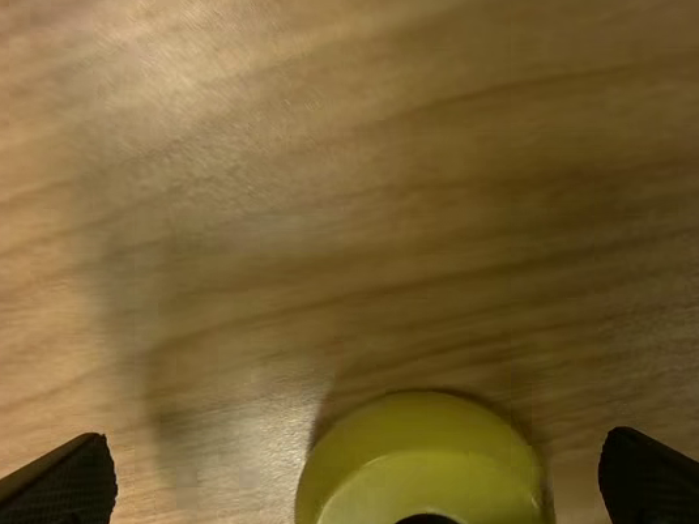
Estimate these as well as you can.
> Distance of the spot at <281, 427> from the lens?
10.4 cm
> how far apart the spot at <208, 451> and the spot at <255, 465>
1.0 cm
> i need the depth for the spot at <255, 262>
9.7 cm
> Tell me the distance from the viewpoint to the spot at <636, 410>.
10.1 cm
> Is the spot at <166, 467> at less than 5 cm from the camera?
no
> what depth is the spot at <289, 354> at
10.1 cm
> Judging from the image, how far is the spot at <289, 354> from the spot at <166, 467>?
3.8 cm
